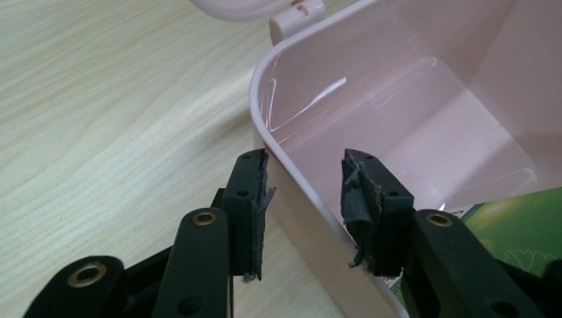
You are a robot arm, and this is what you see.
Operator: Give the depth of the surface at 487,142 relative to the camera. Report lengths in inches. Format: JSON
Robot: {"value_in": 9.5}
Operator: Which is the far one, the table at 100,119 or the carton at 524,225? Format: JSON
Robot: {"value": "table"}
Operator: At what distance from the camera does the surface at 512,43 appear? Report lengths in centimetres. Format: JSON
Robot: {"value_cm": 20.7}
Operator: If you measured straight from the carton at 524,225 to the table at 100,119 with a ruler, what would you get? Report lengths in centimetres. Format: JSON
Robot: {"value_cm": 25.4}
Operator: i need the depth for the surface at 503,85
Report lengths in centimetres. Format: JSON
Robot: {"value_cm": 22.9}
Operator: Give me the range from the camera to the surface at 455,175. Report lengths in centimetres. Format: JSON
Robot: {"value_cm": 23.1}
